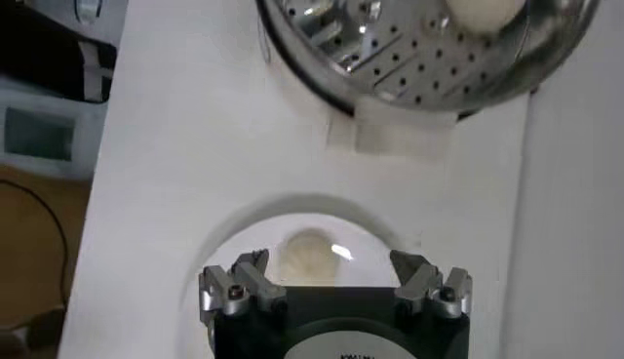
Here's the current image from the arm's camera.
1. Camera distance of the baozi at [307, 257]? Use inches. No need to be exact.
17 in.
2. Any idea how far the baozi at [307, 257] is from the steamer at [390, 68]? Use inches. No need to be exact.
10 in.
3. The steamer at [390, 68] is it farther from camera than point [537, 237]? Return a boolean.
False
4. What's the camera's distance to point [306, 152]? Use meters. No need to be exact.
0.44 m.
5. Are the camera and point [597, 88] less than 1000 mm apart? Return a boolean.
True
